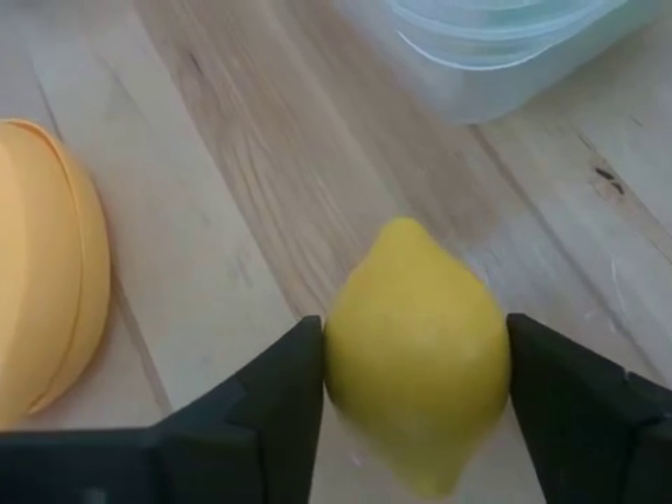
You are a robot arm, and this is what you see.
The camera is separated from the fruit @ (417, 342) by 8.7 cm.
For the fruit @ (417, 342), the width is 4.2 cm.
